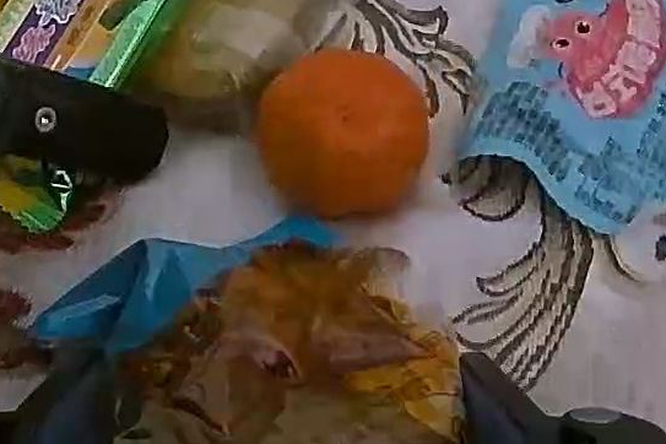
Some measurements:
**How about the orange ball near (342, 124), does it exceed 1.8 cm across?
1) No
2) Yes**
2)

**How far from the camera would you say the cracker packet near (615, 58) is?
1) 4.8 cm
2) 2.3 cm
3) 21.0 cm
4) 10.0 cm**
3)

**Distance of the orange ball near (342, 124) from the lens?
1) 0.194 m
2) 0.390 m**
1)

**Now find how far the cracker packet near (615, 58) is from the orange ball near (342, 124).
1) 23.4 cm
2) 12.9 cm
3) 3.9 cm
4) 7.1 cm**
4)

